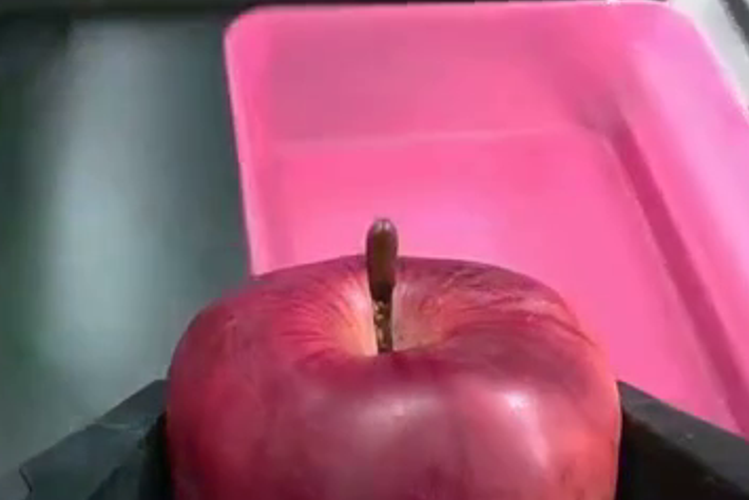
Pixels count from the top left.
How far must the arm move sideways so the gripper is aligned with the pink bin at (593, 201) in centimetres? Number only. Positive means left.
-10.4
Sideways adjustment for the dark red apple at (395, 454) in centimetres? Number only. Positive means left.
0.4
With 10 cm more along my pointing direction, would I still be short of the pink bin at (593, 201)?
yes
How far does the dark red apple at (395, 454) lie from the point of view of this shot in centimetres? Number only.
7.5
